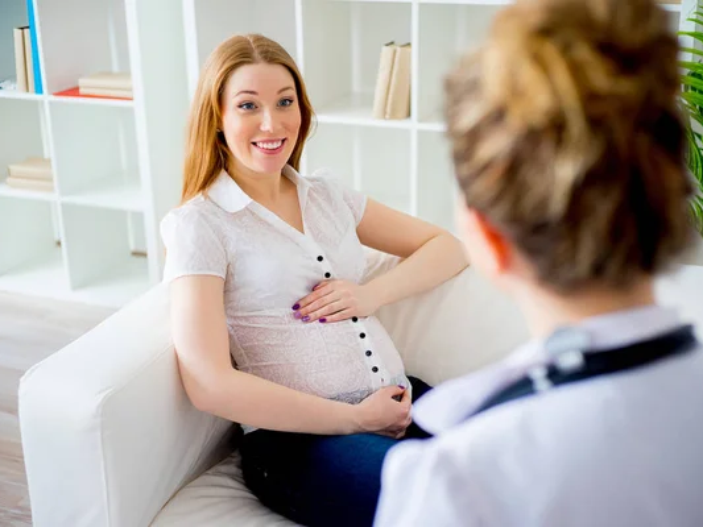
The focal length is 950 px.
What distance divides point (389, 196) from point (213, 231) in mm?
1652

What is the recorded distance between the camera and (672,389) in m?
0.69

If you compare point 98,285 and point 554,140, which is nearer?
point 554,140

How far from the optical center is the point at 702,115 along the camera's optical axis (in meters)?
2.18

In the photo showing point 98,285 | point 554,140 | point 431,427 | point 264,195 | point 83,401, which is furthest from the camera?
point 98,285

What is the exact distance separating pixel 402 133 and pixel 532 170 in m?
2.56

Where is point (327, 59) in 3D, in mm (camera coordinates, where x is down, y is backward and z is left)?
(-640, -2984, 75)

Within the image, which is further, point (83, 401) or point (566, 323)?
point (83, 401)

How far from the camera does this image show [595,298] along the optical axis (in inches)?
28.2

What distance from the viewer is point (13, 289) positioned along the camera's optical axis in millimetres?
3387

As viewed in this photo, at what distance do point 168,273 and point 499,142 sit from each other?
103cm

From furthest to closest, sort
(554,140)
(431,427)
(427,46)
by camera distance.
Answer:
(427,46), (431,427), (554,140)

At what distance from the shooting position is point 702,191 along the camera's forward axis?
7.14 feet

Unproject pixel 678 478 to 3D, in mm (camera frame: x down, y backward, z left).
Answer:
(159, -697, -241)

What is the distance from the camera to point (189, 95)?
123 inches

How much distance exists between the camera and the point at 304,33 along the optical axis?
9.21ft

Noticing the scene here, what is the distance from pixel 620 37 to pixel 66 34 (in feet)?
9.05

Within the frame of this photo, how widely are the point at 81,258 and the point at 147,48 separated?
2.68ft

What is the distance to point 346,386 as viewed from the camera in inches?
65.2

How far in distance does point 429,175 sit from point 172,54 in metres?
0.93

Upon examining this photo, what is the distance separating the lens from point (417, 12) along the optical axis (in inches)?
104

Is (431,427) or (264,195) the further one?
(264,195)

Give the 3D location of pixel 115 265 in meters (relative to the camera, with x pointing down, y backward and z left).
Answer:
(0.01, -3.51, 0.87)
